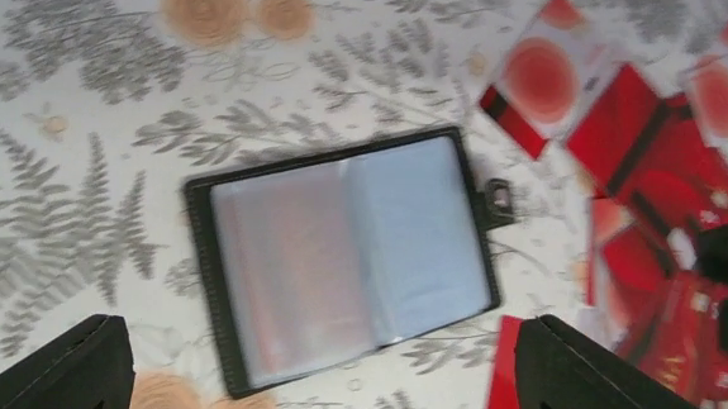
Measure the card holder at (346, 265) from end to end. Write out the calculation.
Physical size ≈ 15.3 cm
Edges: (205, 290), (484, 232)
Size in pixels = √((484 − 205)² + (290 − 232)²) = 285 px
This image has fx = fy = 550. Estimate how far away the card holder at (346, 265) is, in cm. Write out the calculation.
Distance from the camera = focal length × physical size ÷ size in pixels = 550 × 15.3 ÷ 285 = 29.5 cm
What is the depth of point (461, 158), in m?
0.31
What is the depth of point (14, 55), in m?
0.25
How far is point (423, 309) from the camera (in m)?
0.28
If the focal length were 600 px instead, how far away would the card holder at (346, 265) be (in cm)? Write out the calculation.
Distance from the camera = focal length × physical size ÷ size in pixels = 600 × 15.3 ÷ 285 = 32.2 cm
